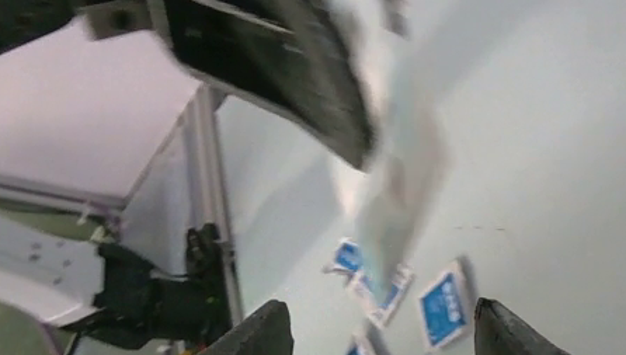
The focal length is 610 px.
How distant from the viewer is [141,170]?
94.3 centimetres

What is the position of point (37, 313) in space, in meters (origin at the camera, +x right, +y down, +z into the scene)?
(-0.233, 0.117, 0.535)

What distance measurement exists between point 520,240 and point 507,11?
0.160 meters

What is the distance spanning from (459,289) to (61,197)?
0.726 metres

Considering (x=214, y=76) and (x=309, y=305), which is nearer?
(x=214, y=76)

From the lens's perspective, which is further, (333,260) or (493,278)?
(333,260)

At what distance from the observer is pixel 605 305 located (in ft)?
0.974

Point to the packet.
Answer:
[406, 180]

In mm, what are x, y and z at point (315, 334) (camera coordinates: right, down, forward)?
(2, 132, 501)

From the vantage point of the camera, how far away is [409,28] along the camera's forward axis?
19.28 inches

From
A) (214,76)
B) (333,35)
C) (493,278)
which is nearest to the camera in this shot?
(333,35)

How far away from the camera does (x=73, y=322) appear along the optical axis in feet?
1.795

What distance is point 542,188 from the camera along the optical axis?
349mm

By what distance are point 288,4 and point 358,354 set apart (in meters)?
0.350

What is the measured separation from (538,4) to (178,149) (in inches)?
22.23

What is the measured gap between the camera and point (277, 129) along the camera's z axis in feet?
2.086

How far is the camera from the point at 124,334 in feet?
1.897

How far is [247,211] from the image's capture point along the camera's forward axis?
649mm
